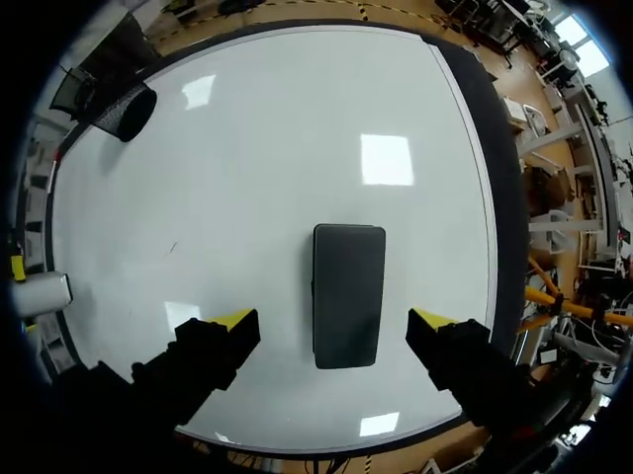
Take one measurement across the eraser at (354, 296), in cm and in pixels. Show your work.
Actual size ~ 4.7 cm
Edge pixels: (312, 296), (381, 297)
Size in the image = sqrt((381 - 312)**2 + (297 - 296)**2) = 69 px
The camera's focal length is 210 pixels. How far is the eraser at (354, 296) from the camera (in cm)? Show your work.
Distance from the camera = focal length * actual size / size in the image = 210 * 4.7 / 69 = 14.3 cm
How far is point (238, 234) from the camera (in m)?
0.169
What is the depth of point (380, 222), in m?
0.175
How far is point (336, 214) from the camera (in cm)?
17.3
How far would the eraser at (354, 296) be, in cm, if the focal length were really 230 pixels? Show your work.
Distance from the camera = focal length * actual size / size in the image = 230 * 4.7 / 69 = 15.7 cm
